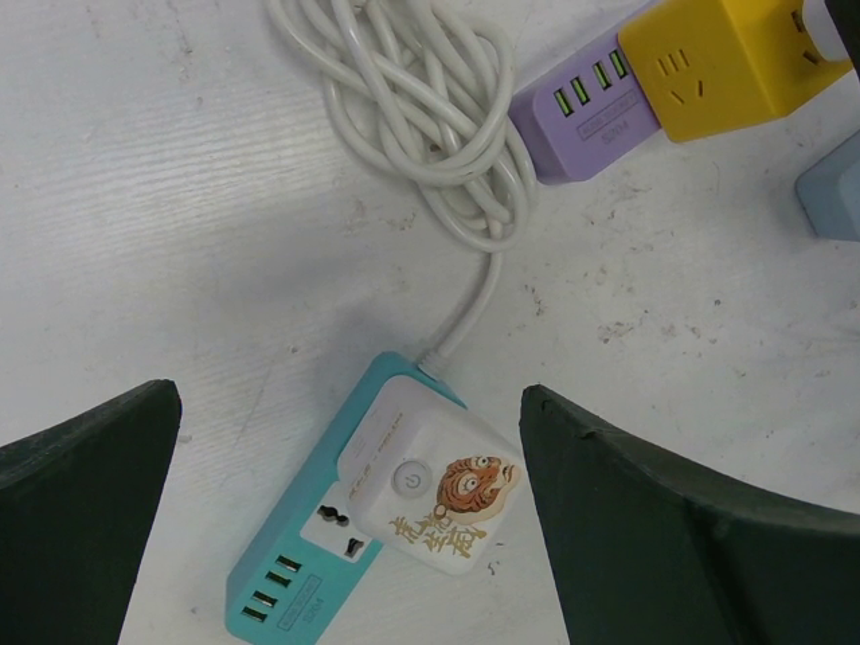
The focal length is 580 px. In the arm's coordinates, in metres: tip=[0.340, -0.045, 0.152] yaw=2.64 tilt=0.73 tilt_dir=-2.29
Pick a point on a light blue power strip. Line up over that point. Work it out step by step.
Light blue power strip: at (839, 187)
Going straight down, the gripper lands at: (306, 312)
Gap right in the picture: about 0.275 m
Gap up in the picture: about 0.064 m
Picture right, in the arm's axes = (cos(yaw), sin(yaw)) = (cos(2.64), sin(2.64)) = (-0.877, 0.481)
Picture up, in the arm's axes = (-sin(yaw), cos(yaw)) = (-0.481, -0.877)
Move = gap right * picture right + gap up * picture up = 0.275 * (-0.877, 0.481) + 0.064 * (-0.481, -0.877) = (-0.272, 0.076) m
New position = tip + move = (0.340, -0.045) + (-0.272, 0.076) = (0.068, 0.031) m
Length of the move = sqrt((-0.272)^2 + 0.076^2) = 0.282 m
Lined up already (within 0.02 m)? 0.282 >= 0.02, so no
